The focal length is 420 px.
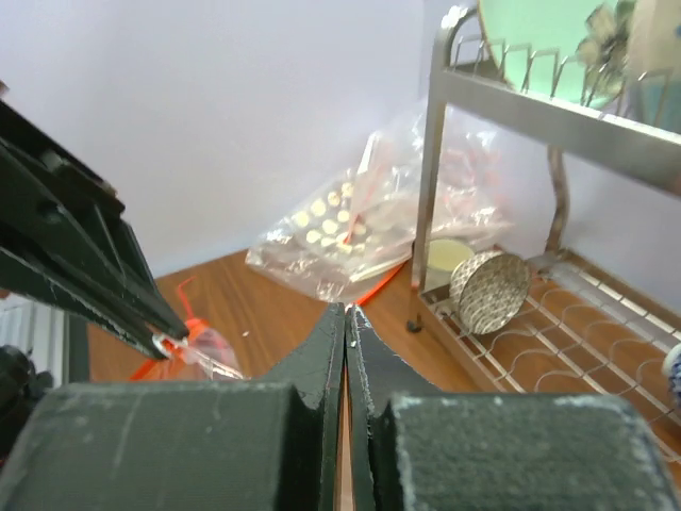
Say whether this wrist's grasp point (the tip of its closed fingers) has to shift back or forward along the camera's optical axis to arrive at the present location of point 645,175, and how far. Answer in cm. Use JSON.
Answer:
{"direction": "forward", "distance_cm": 10.2}

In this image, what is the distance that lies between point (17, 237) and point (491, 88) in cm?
33.8

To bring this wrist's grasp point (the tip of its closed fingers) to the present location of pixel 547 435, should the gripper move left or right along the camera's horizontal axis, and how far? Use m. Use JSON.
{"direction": "right", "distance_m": 0.016}

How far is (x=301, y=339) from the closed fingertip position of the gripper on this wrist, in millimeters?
485

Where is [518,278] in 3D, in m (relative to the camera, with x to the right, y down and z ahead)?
(0.231, 0.022, 0.568)

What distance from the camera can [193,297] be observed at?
70.9cm

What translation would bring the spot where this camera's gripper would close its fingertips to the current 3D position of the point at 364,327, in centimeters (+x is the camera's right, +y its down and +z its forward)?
(0.6, 0.1, -3.1)

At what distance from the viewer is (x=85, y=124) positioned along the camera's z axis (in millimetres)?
610

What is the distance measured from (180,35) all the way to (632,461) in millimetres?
727

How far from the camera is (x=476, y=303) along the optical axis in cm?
55.7

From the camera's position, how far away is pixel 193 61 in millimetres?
635

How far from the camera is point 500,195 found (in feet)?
2.408

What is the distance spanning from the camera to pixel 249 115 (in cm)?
71.9

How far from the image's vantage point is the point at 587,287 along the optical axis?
0.626m

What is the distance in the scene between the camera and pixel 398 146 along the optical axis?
2.492ft

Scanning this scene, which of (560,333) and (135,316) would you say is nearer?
(135,316)

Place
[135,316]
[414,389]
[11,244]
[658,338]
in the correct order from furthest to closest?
1. [658,338]
2. [135,316]
3. [11,244]
4. [414,389]

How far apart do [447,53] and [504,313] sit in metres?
0.350

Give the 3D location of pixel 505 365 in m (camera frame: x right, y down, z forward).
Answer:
(0.198, 0.131, 0.526)

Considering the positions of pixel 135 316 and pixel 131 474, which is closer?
pixel 131 474

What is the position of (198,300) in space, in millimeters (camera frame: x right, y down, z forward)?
(-253, 65, 703)

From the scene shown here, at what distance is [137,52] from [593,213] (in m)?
0.704

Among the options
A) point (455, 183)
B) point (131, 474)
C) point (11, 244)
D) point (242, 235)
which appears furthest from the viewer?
point (242, 235)

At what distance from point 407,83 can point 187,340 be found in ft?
2.527

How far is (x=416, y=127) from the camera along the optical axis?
768 mm

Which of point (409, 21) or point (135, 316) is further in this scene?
point (409, 21)

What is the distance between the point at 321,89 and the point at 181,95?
245 mm
